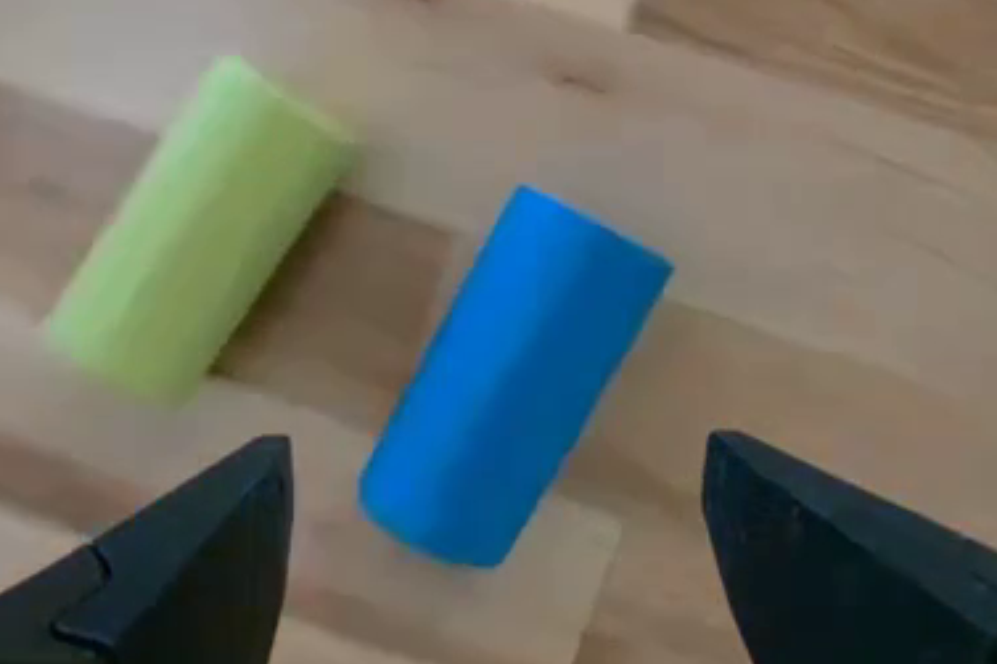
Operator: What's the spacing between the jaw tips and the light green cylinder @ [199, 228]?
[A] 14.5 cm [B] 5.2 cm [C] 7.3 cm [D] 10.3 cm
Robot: [C]
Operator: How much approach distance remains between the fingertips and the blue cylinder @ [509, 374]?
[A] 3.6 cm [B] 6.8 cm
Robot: [A]
